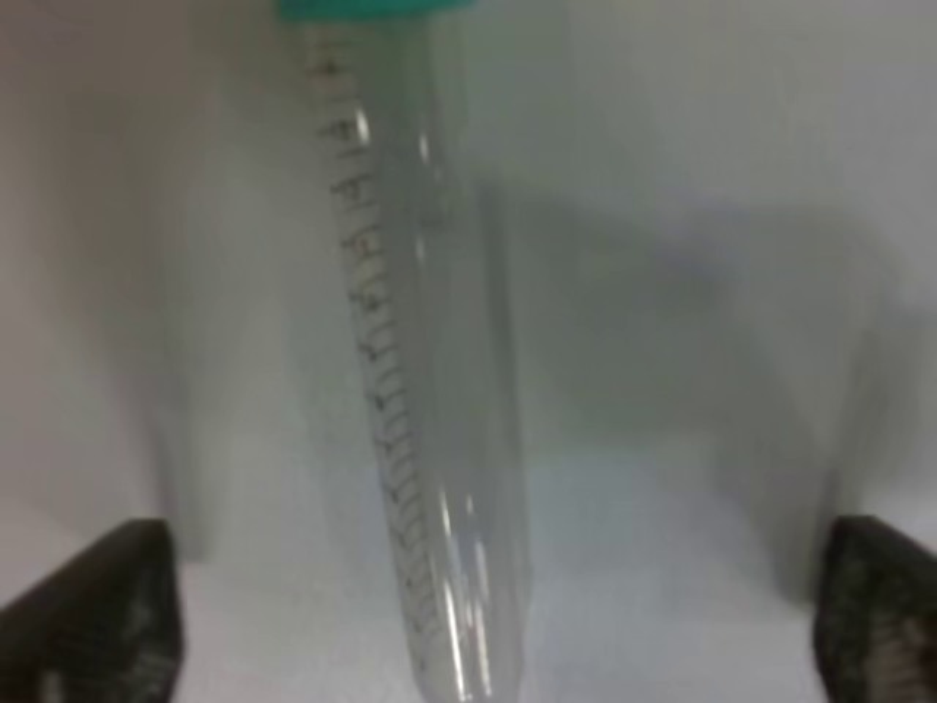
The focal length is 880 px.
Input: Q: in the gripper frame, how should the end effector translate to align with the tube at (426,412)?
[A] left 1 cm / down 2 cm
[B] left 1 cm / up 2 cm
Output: B
